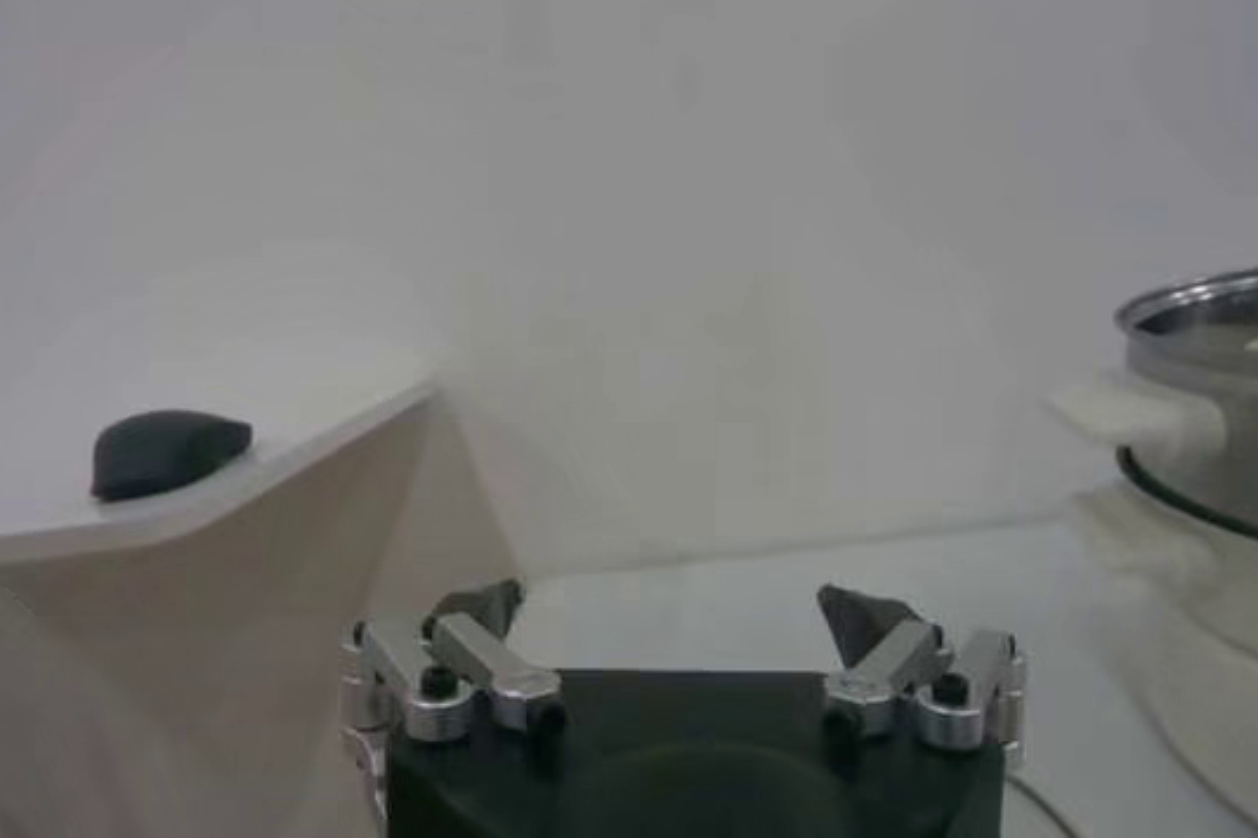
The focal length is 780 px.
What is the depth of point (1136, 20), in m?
0.566
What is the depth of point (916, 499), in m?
0.677
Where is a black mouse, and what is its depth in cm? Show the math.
Location: (164, 447)
Opposite edges: (94, 464), (251, 433)
Size in the image = √((251 − 94)² + (464 − 433)²) = 160 px
True size ≈ 9.0 cm
Depth = focal length × true size ÷ size in the image = 780 × 9.0 ÷ 160 = 43.9 cm
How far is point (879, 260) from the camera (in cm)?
63.1
